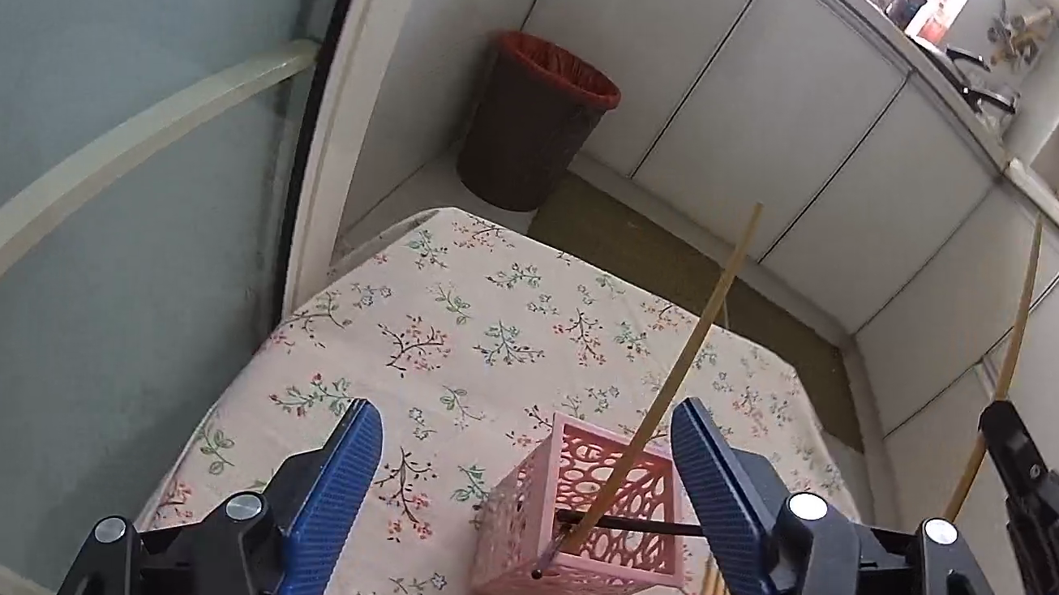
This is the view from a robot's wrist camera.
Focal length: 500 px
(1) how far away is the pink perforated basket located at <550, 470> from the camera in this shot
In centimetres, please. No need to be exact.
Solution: The depth is 21 centimetres.
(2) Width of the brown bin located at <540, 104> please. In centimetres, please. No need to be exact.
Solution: The brown bin located at <540, 104>: about 21 centimetres.
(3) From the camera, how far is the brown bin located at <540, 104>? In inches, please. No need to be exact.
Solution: Estimated at 33 inches.
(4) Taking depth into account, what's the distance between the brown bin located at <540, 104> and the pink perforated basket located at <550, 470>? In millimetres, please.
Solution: Close to 742 millimetres.
